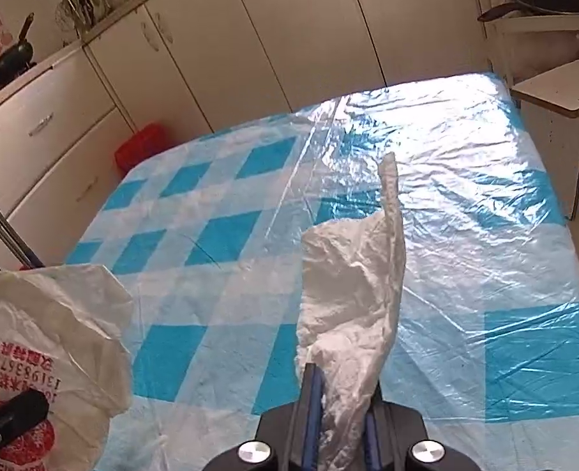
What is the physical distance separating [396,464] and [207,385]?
15.6 cm

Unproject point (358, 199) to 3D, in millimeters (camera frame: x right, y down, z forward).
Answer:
(48, -26, 274)

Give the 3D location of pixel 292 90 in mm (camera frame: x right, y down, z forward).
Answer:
(0, -532, 1377)

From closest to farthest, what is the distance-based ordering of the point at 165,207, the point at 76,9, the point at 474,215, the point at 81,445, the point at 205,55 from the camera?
1. the point at 81,445
2. the point at 474,215
3. the point at 165,207
4. the point at 205,55
5. the point at 76,9

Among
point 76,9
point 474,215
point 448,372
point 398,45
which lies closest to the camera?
point 448,372

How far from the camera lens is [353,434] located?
3.65 inches

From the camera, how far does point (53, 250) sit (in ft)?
4.149

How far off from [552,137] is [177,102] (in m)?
1.364

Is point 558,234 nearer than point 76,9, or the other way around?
point 558,234

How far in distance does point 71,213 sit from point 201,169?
46.15 inches

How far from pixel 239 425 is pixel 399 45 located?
1257 millimetres

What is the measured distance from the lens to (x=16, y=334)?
0.536ft

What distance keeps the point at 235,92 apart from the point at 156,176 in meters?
1.065

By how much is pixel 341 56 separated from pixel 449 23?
1.237ft

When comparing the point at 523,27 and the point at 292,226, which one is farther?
the point at 523,27

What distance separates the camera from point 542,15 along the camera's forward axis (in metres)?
0.737

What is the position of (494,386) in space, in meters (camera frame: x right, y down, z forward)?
(0.083, 0.060, 0.136)

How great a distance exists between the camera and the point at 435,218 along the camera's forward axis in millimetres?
228

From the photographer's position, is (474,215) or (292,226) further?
(292,226)

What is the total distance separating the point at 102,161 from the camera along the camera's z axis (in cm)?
150.1

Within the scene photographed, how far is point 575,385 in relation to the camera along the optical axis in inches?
4.60

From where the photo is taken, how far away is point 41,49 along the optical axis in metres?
1.647

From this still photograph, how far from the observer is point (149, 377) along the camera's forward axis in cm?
23.1
